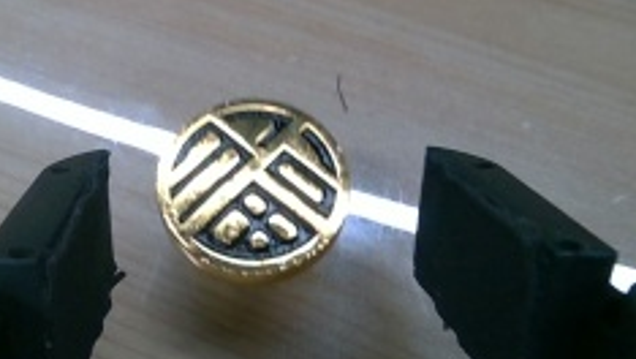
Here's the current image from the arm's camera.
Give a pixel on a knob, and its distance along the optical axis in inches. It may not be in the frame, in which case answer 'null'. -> (254, 186), 4.4 inches
